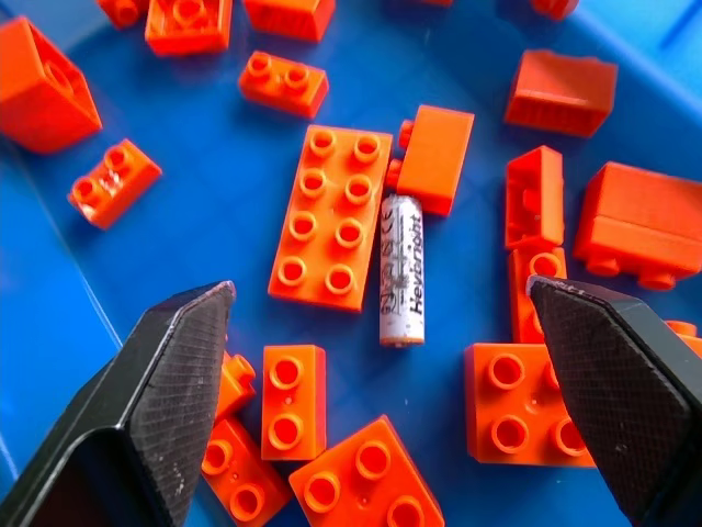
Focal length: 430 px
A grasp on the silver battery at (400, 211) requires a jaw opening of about 1.3cm.
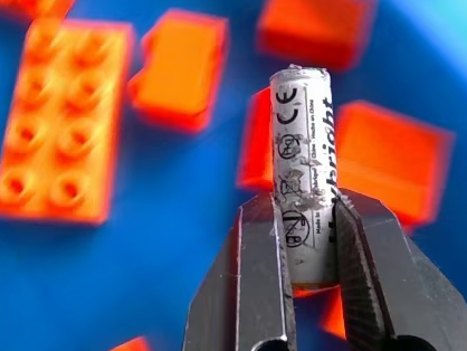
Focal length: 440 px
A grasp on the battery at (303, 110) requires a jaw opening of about 1.4cm.
